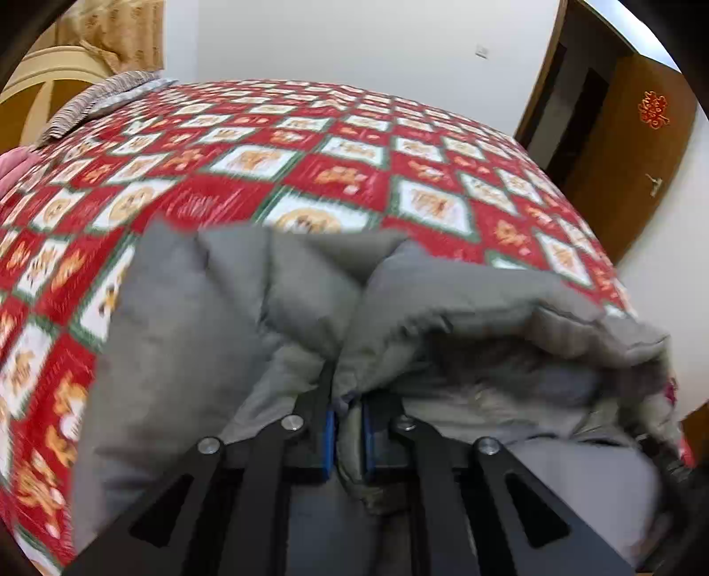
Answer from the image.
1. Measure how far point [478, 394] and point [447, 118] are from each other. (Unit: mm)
approximately 771 mm
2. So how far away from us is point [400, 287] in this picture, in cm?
approximately 10.9 cm
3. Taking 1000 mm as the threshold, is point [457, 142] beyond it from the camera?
no
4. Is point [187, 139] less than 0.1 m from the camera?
no
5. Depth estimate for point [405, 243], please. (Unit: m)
approximately 0.148 m
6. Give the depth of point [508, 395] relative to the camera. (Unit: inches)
approximately 4.6 in
